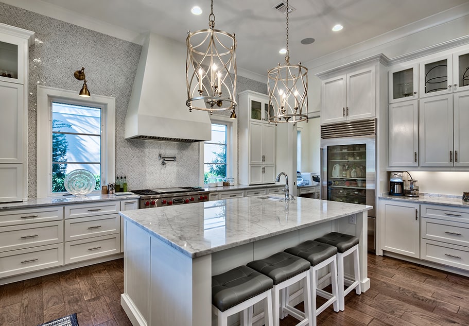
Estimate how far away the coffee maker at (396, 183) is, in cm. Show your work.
Edge pixels: (396, 171), (396, 195)
Actual size: about 36.8 cm
Size in pixels = 195 - 171 = 24 px
Focal length: about 240 px
Depth = focal length * actual size / size in pixels = 240 * 36.8 / 24 = 368.0 cm
